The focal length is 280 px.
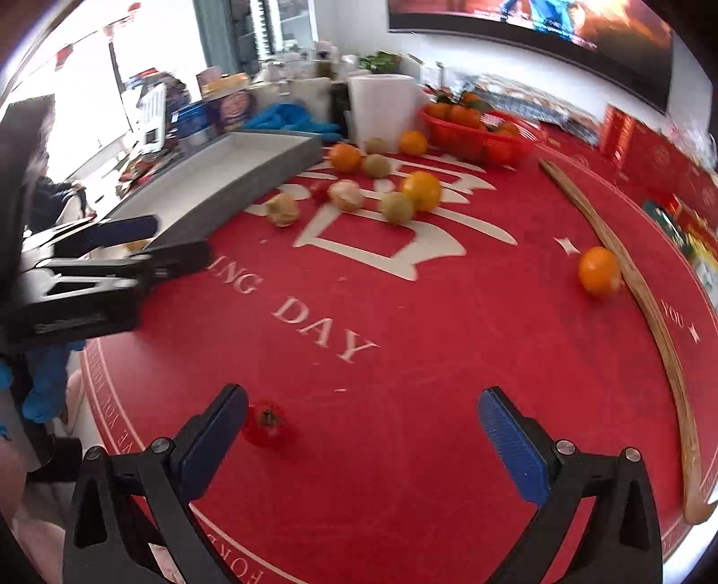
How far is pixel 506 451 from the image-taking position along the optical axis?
78mm

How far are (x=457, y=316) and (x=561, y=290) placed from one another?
0.289 ft

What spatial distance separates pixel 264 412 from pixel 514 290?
0.164 metres

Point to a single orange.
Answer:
(599, 272)

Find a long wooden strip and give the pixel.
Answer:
[651,315]

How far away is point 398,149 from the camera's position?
0.974 ft

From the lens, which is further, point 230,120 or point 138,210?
point 230,120

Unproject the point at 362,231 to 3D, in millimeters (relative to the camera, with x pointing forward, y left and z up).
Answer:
(207, -1, 58)

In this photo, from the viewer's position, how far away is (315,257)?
0.632 ft

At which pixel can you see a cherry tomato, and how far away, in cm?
(266,422), 11.2 cm

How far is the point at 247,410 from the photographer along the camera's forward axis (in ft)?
0.346

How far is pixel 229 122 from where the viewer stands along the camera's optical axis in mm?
336

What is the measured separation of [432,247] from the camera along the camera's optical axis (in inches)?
7.54

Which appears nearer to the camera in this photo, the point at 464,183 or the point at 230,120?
the point at 464,183

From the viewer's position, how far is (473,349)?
0.463ft

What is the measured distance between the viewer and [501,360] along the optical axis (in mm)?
135

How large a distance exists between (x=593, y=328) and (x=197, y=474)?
223 mm

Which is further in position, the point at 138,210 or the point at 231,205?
the point at 138,210

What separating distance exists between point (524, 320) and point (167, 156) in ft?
1.872

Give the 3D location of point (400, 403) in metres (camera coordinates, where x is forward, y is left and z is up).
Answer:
(0.127, -0.019, -0.047)
